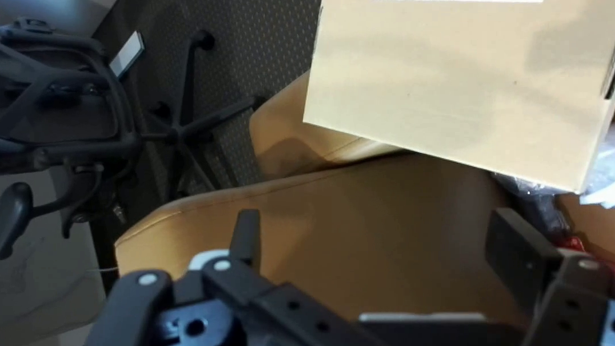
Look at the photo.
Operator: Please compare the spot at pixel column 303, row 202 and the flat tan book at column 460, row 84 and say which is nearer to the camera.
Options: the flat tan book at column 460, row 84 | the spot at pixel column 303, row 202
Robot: the flat tan book at column 460, row 84
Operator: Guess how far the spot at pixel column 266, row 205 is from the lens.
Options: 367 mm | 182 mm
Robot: 367 mm
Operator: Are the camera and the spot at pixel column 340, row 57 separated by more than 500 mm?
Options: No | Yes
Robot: No
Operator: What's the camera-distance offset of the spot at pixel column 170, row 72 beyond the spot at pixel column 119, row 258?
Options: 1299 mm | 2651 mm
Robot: 1299 mm
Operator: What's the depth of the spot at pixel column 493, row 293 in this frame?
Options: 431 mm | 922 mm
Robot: 431 mm
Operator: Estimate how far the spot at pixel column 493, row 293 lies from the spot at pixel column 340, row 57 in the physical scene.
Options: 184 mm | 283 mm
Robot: 283 mm
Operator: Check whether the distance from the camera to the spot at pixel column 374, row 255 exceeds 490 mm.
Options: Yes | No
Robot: No
